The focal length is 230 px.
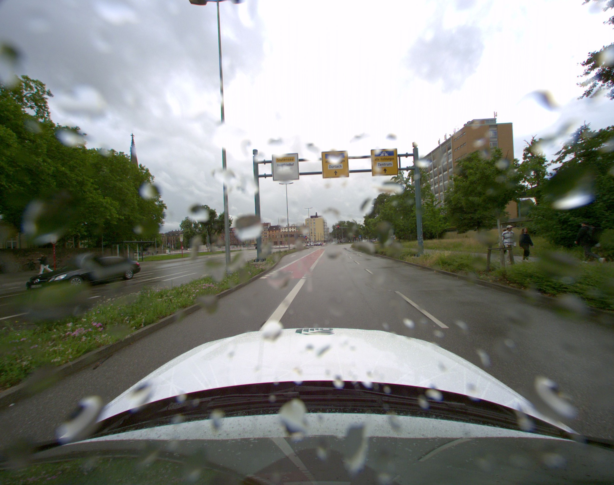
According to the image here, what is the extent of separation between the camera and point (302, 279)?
970cm

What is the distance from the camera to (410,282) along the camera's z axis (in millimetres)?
8335

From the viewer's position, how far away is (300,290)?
7428 mm

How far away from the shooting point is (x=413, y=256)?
17115mm

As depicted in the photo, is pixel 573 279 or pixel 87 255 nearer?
pixel 573 279

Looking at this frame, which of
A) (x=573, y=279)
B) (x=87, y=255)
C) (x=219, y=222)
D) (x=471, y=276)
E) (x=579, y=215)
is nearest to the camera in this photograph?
(x=573, y=279)

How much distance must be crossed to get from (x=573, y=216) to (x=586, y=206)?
0.73 meters

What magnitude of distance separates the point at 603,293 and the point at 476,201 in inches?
187

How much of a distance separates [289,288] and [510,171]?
339 inches

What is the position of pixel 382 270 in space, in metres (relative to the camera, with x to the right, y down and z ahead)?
(3.77, 1.52, 12.20)

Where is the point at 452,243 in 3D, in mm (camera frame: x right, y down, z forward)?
(16316, 234, 26620)

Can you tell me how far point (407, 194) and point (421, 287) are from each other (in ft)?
133

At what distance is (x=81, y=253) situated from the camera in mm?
31340

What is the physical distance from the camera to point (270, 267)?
1380 centimetres

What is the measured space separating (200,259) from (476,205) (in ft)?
114

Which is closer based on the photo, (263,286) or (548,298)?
(548,298)

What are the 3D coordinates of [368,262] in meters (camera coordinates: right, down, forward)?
(4.23, 1.55, 16.92)

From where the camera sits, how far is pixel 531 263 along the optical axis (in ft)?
22.5

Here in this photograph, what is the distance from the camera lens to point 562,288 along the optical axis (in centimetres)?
503

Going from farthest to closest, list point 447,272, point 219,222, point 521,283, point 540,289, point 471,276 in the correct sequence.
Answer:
point 219,222, point 447,272, point 471,276, point 521,283, point 540,289

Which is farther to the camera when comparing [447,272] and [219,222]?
[219,222]

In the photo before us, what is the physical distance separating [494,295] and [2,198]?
31.5m

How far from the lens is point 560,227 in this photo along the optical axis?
13691 millimetres
